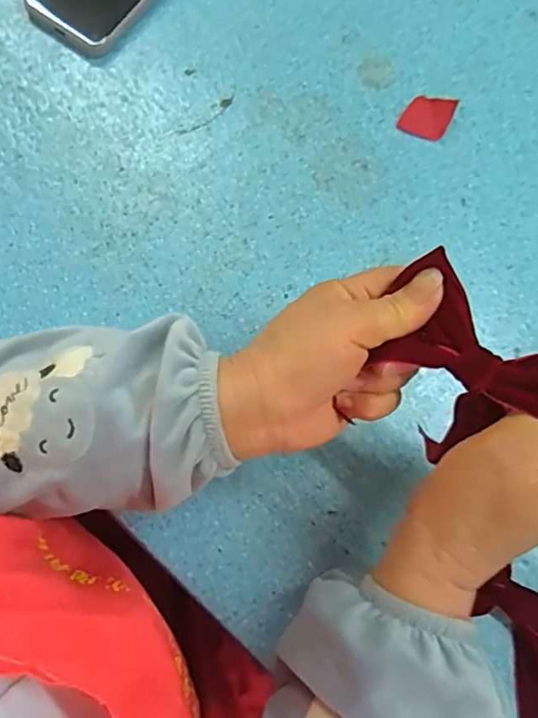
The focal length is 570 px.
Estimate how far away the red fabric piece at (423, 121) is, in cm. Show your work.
Opposite edges: (406, 107), (450, 124)
Real size ≈ 3.5 cm
Apparent size = √((450 − 406)² + (124 − 107)²) = 47 px
Distance from the camera = focal length × real size / apparent size = 570 × 3.5 / 47 = 42.4 cm
